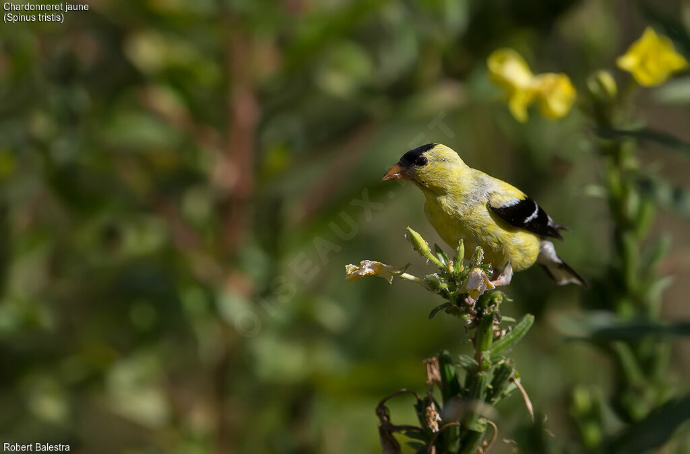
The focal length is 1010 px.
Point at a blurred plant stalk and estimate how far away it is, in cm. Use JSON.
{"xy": [626, 280], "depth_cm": 61.0}
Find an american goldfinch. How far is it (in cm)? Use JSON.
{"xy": [483, 214], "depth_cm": 48.7}
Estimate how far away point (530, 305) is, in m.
0.86
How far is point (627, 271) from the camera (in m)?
0.61
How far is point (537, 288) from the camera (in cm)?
87.5
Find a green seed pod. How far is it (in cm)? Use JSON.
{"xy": [423, 248], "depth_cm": 43.3}
